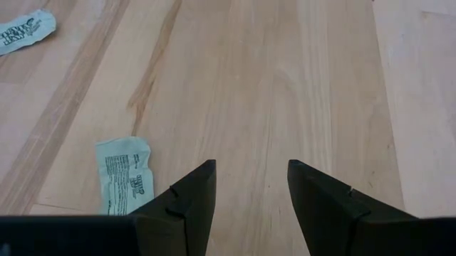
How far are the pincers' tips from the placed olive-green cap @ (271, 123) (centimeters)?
No placed olive-green cap in this image.

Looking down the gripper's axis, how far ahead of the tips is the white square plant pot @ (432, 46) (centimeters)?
Can't see any white square plant pot.

